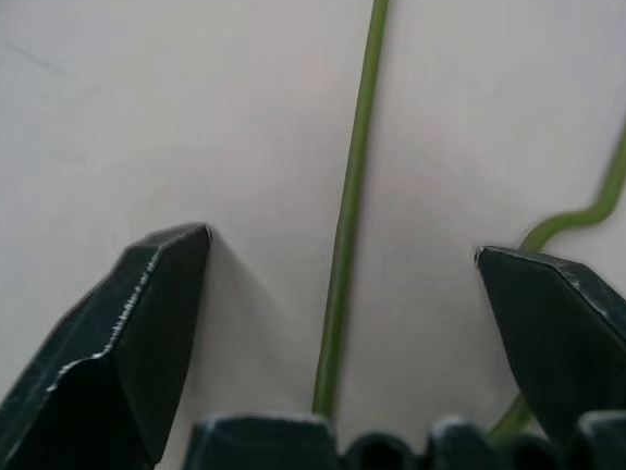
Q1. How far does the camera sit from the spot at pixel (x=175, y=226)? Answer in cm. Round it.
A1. 11 cm

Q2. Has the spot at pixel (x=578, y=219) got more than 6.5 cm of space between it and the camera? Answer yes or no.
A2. yes

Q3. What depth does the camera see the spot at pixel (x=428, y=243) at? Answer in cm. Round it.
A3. 10 cm

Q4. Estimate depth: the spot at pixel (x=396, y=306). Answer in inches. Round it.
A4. 4 in

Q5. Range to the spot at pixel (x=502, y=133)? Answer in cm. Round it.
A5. 11 cm

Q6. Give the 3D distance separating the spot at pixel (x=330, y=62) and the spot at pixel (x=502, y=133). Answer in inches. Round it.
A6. 2 in

